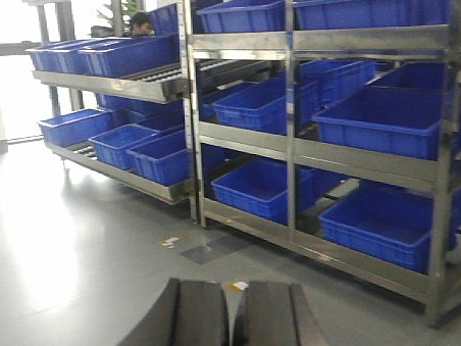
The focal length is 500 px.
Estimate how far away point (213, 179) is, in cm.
252.0
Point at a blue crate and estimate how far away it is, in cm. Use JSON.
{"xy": [67, 130], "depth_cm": 349.4}
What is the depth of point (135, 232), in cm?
256.0
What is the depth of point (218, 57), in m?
2.156
